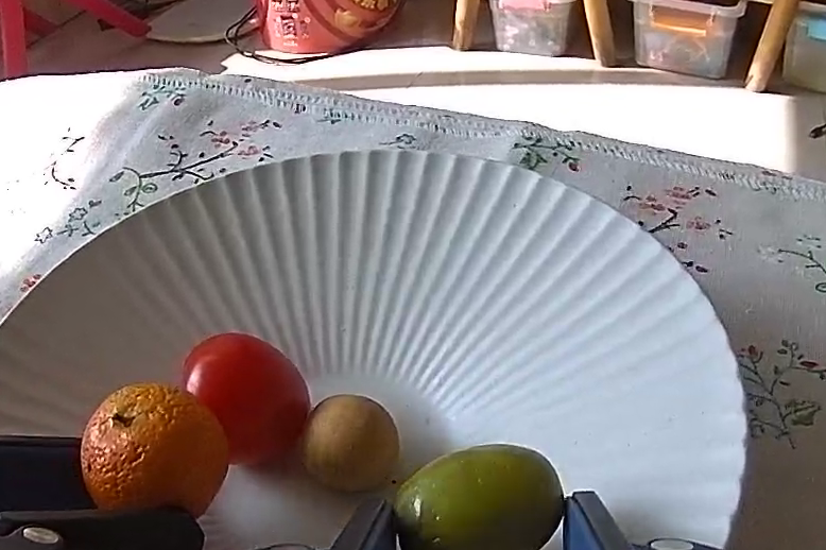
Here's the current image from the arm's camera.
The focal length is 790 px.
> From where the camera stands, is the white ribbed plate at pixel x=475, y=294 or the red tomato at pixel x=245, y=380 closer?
the red tomato
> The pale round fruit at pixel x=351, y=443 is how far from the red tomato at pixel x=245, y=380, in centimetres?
~3.3 centimeters
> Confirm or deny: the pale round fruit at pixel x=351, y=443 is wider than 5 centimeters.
no
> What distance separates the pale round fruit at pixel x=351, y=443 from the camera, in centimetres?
~19.5 centimeters
